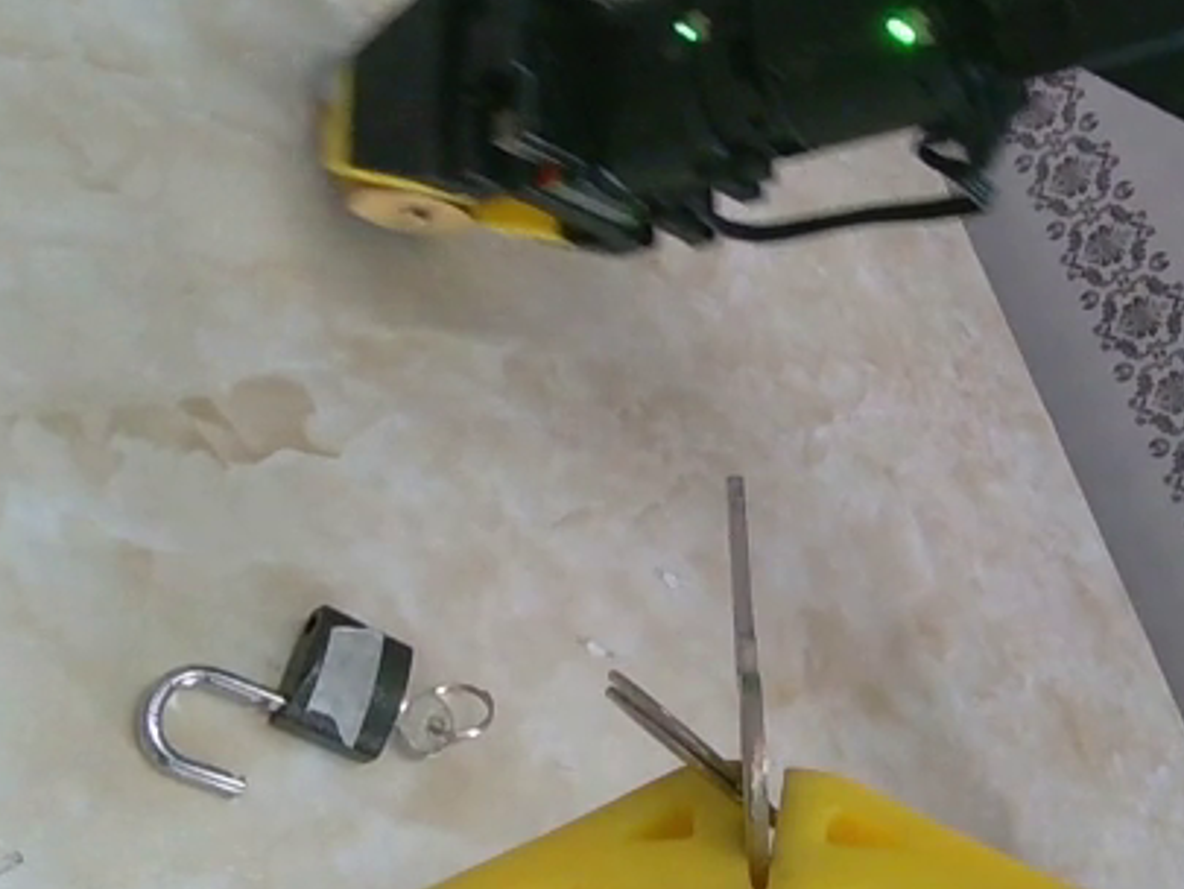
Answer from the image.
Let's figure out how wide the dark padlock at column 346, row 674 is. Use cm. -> 3
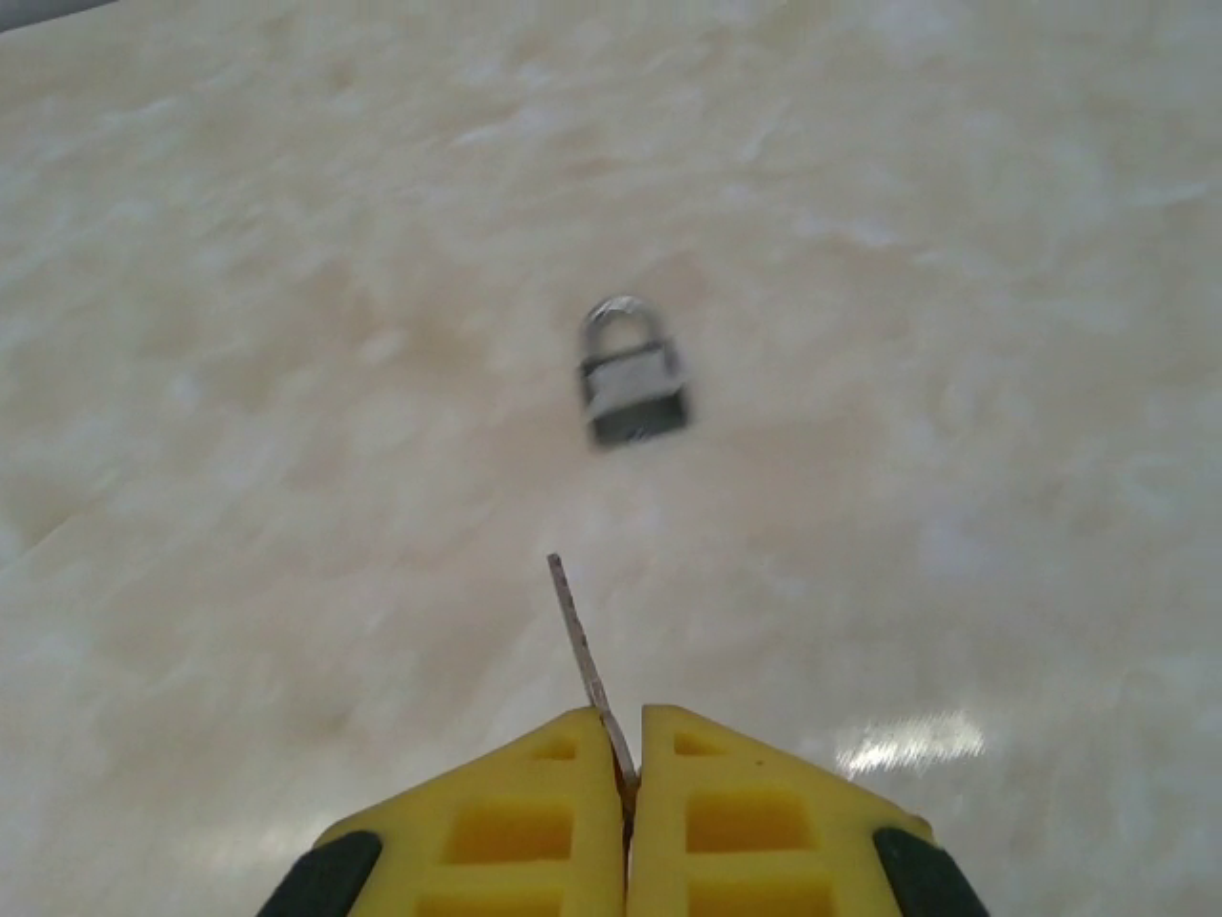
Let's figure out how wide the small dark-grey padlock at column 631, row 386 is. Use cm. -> 3
